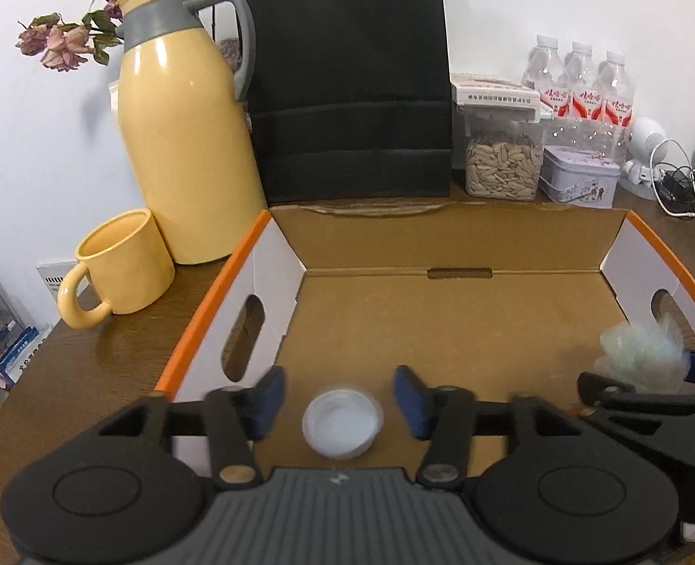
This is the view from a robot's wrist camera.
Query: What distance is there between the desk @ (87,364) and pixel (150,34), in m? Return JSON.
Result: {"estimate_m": 0.322}
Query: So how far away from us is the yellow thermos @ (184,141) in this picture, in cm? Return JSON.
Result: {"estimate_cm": 28.3}
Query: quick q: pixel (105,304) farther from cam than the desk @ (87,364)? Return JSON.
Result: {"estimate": true}
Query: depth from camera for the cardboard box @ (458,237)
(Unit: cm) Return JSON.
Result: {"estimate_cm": 27.4}
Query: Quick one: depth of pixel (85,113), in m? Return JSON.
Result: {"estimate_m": 0.501}
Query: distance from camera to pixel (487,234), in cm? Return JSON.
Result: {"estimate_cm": 26.9}
